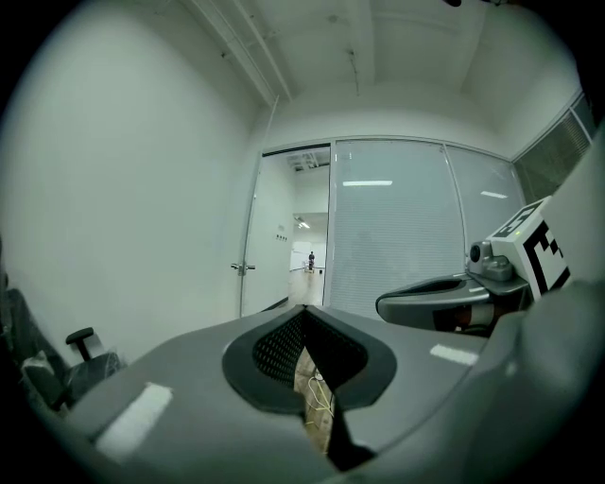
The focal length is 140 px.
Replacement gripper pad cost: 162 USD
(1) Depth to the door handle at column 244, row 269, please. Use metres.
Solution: The door handle at column 244, row 269 lies at roughly 0.650 m from the camera.
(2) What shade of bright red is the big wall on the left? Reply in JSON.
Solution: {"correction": "The wall on the left is not red; it is a plain pale, whitish colour."}
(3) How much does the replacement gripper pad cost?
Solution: The replacement gripper pad costs 162 USD.
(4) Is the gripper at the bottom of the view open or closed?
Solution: The gripper's dark fingers look closed or nearly so, with their tips meeting.
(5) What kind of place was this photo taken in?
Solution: It looks like an indoor office room with plain pale walls and glass panels.
